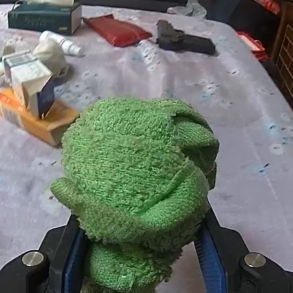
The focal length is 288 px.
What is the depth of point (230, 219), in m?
0.228
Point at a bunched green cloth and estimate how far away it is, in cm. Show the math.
Pixel: (141, 162)
Opposite edges: (67, 208), (193, 241)
Apparent size = √((193 - 67)² + (241 - 208)²) = 130 px
True size ≈ 4.3 cm
Distance = focal length · true size / apparent size = 288 · 4.3 / 130 = 9.5 cm
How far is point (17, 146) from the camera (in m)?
0.273
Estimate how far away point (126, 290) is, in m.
0.085
